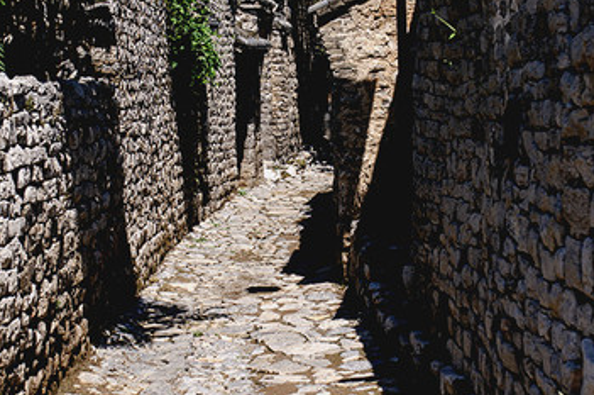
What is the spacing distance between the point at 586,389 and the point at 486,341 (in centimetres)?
158

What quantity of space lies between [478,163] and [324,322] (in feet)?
11.7

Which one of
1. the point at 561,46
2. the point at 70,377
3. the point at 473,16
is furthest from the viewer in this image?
the point at 70,377

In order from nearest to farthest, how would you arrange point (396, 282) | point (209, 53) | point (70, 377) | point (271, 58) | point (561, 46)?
1. point (561, 46)
2. point (70, 377)
3. point (396, 282)
4. point (209, 53)
5. point (271, 58)

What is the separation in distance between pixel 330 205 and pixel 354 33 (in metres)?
6.15

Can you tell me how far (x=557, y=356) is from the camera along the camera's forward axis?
3708 mm

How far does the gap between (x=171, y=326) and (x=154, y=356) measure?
893 mm

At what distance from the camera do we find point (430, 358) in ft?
20.2

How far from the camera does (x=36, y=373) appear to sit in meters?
5.80

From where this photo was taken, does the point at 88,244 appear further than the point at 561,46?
Yes

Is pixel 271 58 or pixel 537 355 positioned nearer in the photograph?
pixel 537 355

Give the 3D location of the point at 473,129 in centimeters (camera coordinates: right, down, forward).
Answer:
(108, -42, 542)

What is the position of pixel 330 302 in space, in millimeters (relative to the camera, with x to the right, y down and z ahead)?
(347, 1078, 9119)

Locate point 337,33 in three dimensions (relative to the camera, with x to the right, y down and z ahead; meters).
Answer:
(0.39, -1.59, 8.49)

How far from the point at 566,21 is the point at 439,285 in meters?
2.98

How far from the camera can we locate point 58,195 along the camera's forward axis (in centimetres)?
658

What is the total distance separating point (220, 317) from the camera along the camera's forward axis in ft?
28.8

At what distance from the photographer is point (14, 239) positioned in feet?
18.1

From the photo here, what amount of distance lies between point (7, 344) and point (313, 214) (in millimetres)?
9232

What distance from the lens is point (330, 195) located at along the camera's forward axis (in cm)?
1536

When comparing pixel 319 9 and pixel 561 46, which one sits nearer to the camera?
pixel 561 46

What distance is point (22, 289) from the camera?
560 centimetres

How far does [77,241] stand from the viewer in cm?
702
